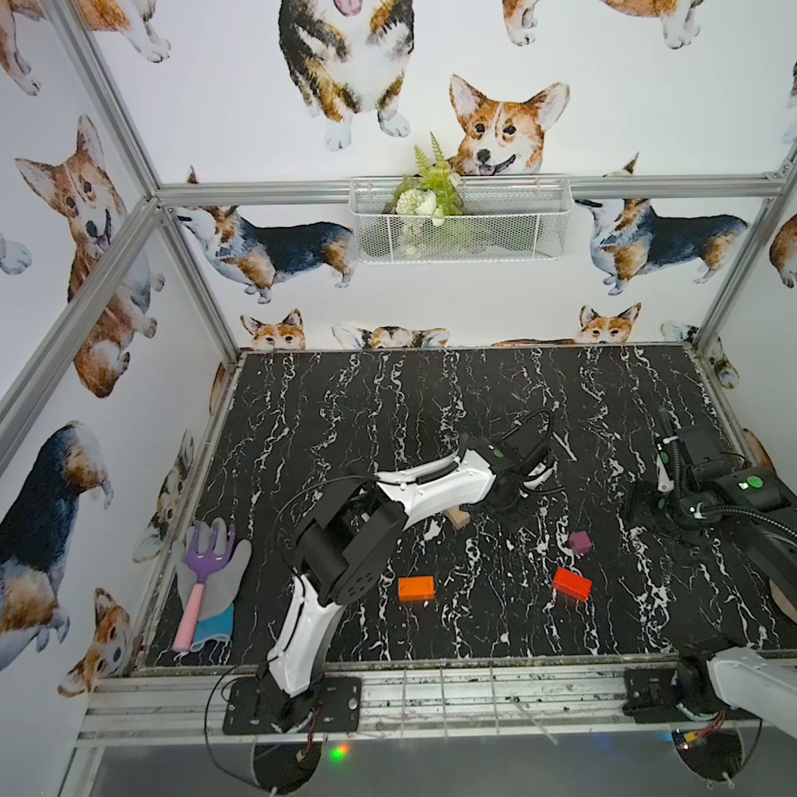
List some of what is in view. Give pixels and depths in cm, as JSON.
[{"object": "orange block", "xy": [412, 589], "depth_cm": 85.1}]
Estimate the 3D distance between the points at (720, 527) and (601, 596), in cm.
36.8
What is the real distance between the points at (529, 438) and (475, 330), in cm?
53.7
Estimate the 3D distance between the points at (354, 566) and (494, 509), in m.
0.341
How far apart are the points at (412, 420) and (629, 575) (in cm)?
53.1
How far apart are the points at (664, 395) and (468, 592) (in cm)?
64.1
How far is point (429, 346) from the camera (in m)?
1.280
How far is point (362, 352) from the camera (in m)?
1.248
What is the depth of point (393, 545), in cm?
52.8
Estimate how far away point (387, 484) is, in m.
0.544
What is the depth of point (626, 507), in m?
0.739
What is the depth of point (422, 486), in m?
0.571
